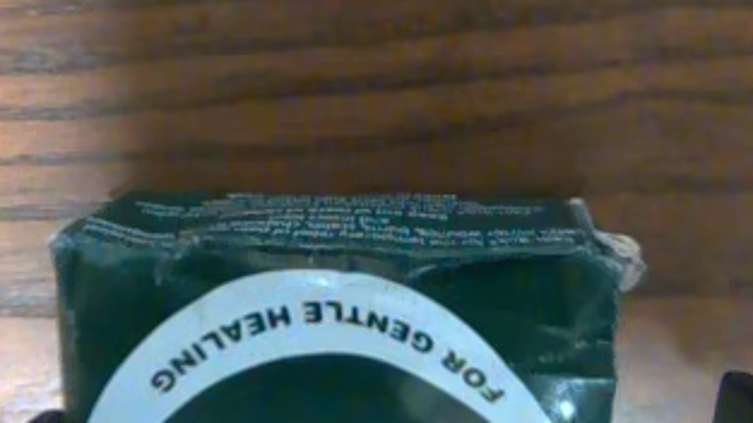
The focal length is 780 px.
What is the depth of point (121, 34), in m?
0.105
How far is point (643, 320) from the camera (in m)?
0.108
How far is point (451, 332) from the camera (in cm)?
7.6
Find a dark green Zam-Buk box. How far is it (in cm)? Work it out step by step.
Location: (338, 352)
Edge pixels: (66, 402), (612, 402)
Size in pixels = 612 - 66 = 546 px
Physical size ≈ 5.5 cm
Depth = focal length · physical size / size in pixels = 780 · 5.5 / 546 = 7.9 cm
